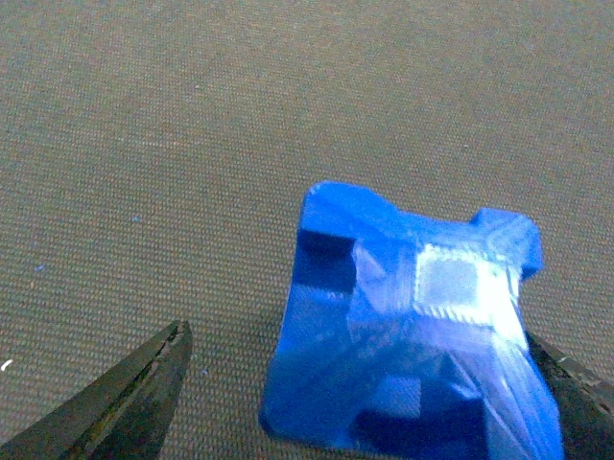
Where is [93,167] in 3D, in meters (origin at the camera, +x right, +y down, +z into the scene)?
(-0.097, -0.031, 0.171)

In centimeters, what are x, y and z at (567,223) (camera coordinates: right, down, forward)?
(11.0, -0.6, 16.6)

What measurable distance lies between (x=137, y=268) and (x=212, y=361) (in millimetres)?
48

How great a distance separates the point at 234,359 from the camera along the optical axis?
132 millimetres

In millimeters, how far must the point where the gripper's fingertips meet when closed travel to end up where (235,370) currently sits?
51

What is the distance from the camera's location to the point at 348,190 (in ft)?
0.268

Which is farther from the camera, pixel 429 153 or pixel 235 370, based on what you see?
pixel 429 153

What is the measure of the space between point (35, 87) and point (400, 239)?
0.210 m

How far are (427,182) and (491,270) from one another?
0.107 m

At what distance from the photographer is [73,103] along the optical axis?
188 mm

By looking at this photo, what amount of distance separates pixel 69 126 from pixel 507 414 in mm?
205

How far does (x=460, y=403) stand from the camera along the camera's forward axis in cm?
6.5

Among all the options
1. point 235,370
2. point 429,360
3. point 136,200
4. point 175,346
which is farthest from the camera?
point 136,200

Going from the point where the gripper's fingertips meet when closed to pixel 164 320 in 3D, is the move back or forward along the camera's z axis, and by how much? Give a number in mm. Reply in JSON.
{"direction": "forward", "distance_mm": 37}

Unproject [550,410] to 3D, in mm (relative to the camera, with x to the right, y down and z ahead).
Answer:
(45, 33, 72)

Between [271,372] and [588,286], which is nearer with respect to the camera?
[271,372]

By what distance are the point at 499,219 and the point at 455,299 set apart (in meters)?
0.023

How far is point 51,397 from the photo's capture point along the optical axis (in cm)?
12.3

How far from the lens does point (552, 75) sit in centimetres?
21.4

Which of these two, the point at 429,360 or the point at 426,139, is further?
the point at 426,139

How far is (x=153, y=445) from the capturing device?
8.2 centimetres

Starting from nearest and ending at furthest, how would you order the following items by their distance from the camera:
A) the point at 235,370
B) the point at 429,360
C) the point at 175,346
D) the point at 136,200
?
the point at 429,360 → the point at 175,346 → the point at 235,370 → the point at 136,200

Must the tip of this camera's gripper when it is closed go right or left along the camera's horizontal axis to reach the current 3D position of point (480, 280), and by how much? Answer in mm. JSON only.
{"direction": "right", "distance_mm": 22}

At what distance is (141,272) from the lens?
14.8cm

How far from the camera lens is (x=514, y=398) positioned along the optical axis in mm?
70

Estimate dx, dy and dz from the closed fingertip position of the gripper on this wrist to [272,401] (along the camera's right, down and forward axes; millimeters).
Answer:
(-16, 7, -31)

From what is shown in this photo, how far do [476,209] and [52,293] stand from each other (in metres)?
0.171
